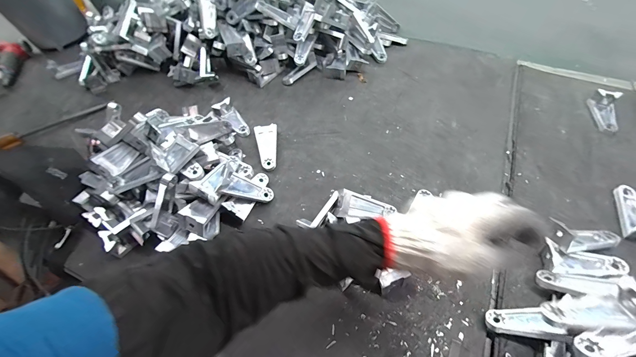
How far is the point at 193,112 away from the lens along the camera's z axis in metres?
0.589

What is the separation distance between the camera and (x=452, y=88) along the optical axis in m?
0.614

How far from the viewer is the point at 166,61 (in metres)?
0.691

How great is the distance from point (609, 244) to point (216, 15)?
2.758 feet

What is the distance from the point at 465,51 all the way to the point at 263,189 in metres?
0.596

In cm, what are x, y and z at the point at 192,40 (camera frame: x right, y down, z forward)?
(-30.4, -33.6, 67.5)

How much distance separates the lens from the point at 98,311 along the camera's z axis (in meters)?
0.182

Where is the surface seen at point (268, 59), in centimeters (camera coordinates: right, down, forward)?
(-12.0, -28.6, 66.8)

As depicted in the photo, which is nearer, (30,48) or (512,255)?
(512,255)

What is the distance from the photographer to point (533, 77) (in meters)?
0.631

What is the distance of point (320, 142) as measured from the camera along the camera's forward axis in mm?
561

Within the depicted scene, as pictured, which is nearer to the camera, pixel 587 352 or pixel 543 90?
pixel 587 352

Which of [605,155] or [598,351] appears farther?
[605,155]

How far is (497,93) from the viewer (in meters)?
0.603

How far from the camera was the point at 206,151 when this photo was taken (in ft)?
1.594

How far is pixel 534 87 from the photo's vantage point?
615 mm

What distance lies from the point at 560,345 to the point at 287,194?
16.45 inches

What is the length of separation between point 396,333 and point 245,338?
201 mm

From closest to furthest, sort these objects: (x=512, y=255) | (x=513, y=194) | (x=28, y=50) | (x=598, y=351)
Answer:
(x=598, y=351)
(x=512, y=255)
(x=513, y=194)
(x=28, y=50)

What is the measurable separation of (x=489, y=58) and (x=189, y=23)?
705 mm

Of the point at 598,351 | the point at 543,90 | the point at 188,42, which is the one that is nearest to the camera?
the point at 598,351

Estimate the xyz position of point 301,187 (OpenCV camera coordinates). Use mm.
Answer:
(-31, 16, 505)

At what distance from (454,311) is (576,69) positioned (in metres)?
0.685
